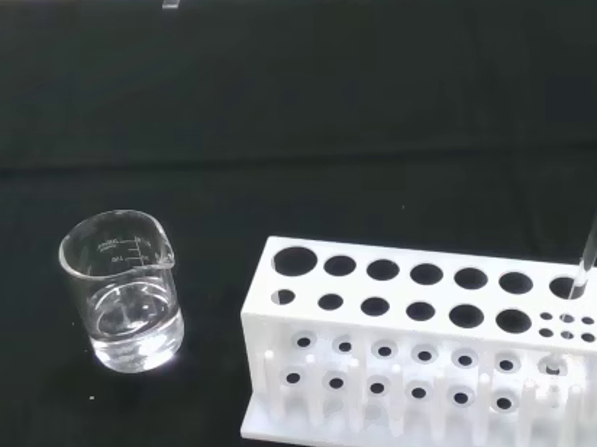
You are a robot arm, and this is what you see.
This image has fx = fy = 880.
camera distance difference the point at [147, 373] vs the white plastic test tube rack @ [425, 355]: 92 mm
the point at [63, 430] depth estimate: 610 mm
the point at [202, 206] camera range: 769 mm
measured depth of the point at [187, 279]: 705 mm
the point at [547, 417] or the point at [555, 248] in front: the point at [547, 417]
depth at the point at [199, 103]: 886 mm
